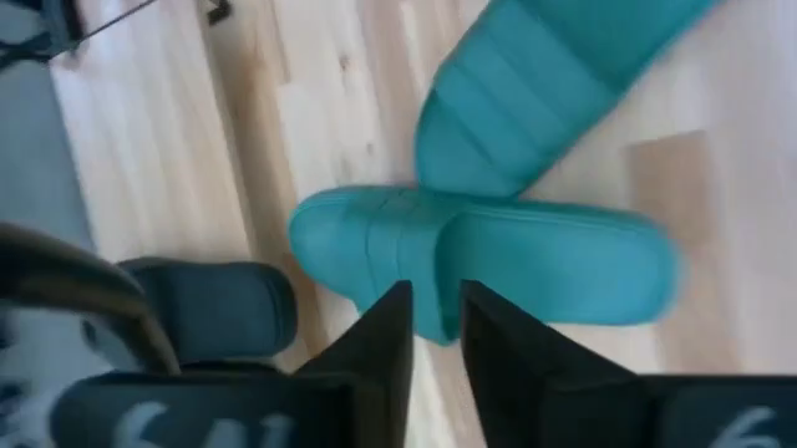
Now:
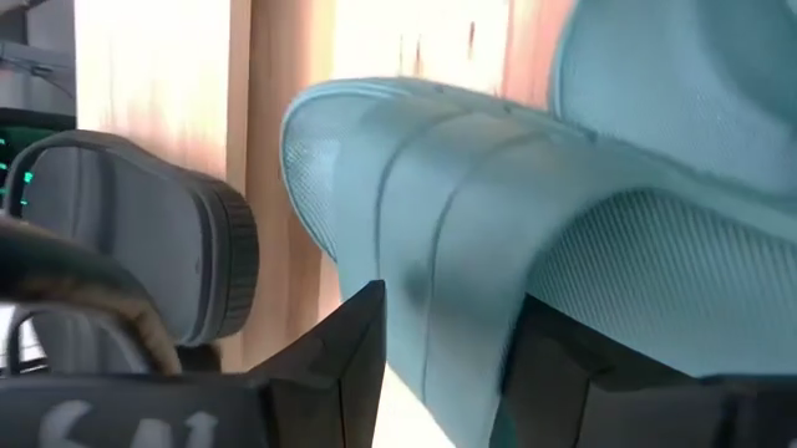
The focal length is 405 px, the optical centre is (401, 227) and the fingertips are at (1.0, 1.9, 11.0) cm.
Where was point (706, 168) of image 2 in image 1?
[479, 194]
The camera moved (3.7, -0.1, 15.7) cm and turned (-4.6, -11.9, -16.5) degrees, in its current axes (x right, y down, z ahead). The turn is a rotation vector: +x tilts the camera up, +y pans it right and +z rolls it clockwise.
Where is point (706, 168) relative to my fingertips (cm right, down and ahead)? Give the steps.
Same point in image 1: (479, 194)
Lens distortion: small
Corrected for the turn = (479, 194) rotated by (4.6, 11.9, 16.5) degrees = (583, 196)
Disparity in x = 583 - 706 = -123 px
Pixels from centre = 583 - 401 = 182 px
Depth = (focal length · move right - pixels from centre · move ahead) / disparity = (405 · 3.7 - 182 · 15.7) / (-123) = (1498.5 - 2857.4) / (-123) = -1358.9 / (-123) = 11.0 cm
Right of the camera = (x - centre x) · depth / focal length = (706 - 401) · 11.0 / 405 = 8.3 cm
Down from the camera = (y - centre y) · depth / focal length = (168 - 227) · 11.0 / 405 = -1.6 cm
From the fingertips = (right, down, depth) - fingertips = (8.3, -1.6, 11.0) - (1.0, 1.9, 11.0) = (7.3, -3.5, 0.0) cm
If I closed now, would that point be between the fingertips? no
